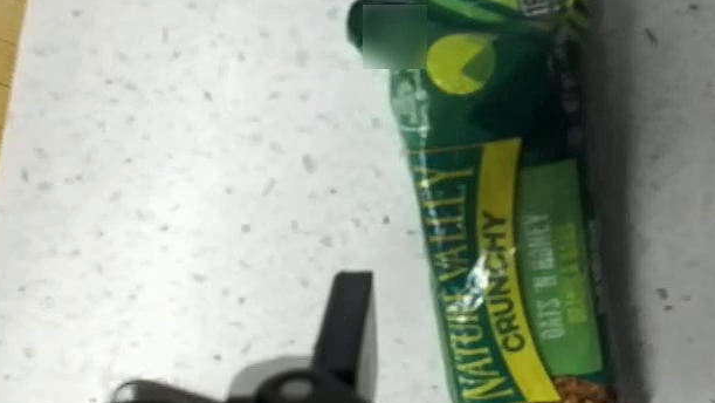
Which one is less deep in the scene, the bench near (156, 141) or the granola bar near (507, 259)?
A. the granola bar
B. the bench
A
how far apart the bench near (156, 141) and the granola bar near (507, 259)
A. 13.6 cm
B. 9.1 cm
B
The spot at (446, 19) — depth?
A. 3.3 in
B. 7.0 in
B
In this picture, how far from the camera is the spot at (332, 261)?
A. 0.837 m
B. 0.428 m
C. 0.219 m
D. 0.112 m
C
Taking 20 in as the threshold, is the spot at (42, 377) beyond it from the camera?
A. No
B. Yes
A
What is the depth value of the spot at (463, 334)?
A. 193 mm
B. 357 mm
A
